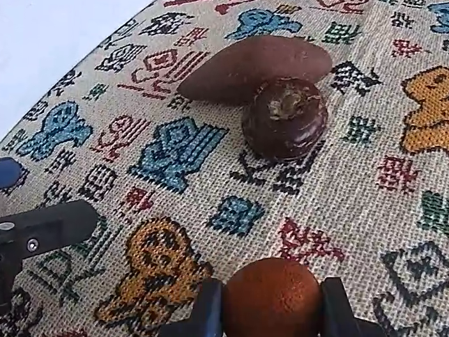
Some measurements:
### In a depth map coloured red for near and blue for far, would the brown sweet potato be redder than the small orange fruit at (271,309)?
No

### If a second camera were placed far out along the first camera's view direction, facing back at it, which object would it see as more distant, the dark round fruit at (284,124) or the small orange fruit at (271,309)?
The small orange fruit

